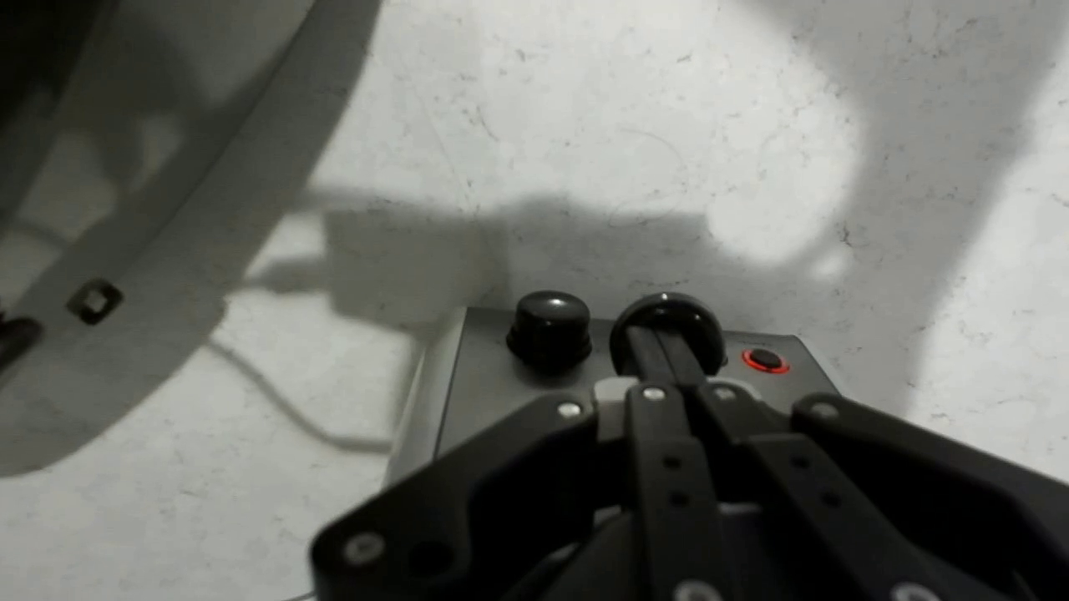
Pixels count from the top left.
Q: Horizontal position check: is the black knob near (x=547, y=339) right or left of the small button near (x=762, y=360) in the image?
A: left
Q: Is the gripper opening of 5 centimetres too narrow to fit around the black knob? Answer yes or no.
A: no
